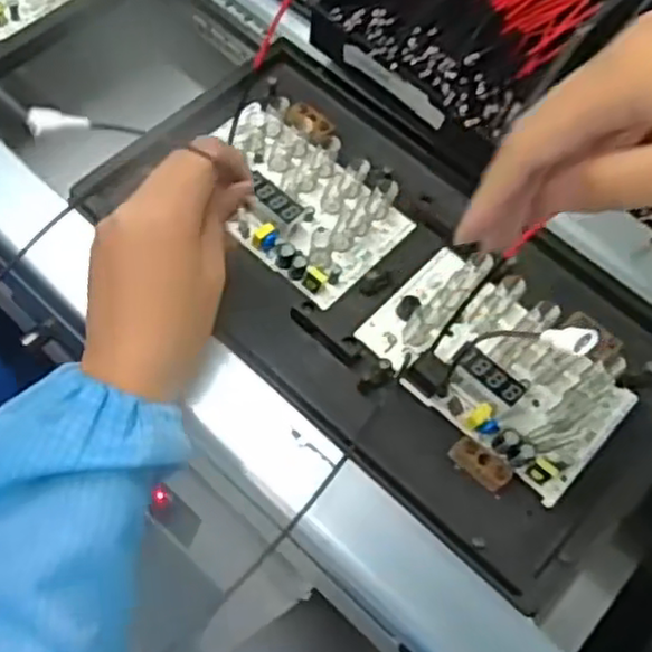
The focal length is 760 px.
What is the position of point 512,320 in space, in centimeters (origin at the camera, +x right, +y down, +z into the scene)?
(10.4, -0.2, 47.6)

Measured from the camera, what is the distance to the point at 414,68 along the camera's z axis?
474 mm

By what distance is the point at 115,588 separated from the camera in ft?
1.081

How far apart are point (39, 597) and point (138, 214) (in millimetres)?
176

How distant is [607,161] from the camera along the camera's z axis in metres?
0.263

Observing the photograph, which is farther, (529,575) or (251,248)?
(251,248)

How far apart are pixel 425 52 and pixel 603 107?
9.31 inches

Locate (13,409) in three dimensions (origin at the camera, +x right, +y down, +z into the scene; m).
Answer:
(-0.143, 0.039, 0.329)

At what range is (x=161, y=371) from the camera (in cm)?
35.2

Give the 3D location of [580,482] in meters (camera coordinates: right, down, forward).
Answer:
(0.131, 0.085, 0.439)

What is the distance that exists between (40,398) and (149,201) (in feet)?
0.337

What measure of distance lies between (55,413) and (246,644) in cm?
28.3

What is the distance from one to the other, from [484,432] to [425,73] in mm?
209

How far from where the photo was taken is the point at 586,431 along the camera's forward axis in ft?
1.492

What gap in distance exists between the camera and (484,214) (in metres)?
0.292

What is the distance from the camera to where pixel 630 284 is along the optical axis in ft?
1.695

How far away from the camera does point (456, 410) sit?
17.23 inches

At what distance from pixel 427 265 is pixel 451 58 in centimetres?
11.7

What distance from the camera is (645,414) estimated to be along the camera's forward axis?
470 mm
